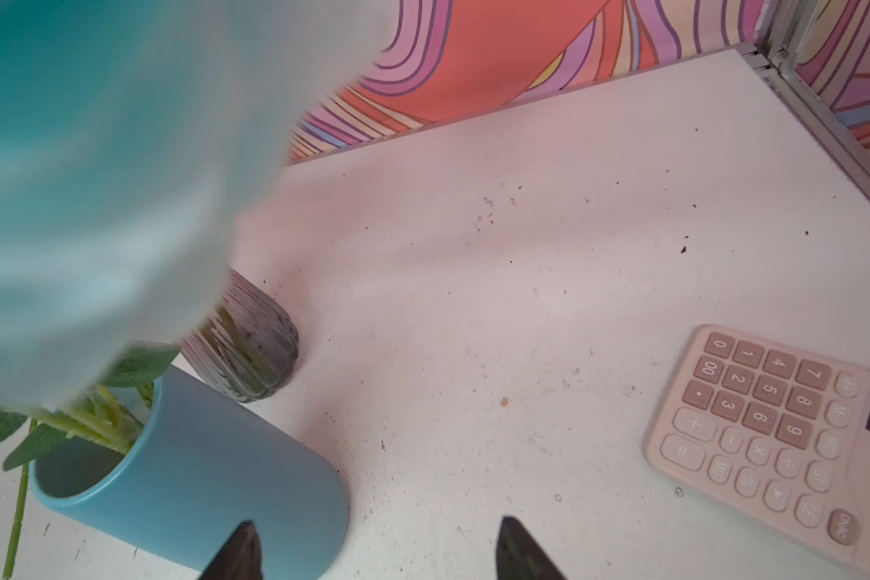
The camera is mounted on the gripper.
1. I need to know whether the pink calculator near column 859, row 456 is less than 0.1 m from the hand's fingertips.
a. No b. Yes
a
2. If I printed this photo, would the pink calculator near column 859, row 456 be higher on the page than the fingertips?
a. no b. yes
b
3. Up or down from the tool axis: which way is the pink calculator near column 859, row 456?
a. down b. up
a
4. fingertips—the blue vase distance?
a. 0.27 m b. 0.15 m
b
